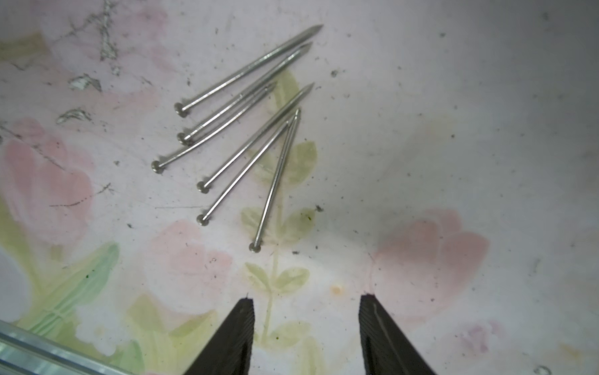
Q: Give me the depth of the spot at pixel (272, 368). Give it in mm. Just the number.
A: 160
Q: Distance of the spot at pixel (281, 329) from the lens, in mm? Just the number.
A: 148
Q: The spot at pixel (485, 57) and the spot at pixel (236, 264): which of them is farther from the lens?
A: spot at pixel (236, 264)
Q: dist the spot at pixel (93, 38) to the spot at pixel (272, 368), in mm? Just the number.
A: 206
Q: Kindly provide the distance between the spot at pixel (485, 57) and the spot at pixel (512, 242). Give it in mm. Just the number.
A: 85
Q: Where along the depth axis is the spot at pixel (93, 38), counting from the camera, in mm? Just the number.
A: 107
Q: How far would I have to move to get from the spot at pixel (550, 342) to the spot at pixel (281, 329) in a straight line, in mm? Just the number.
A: 156
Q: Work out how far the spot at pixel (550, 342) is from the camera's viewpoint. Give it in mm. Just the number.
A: 127
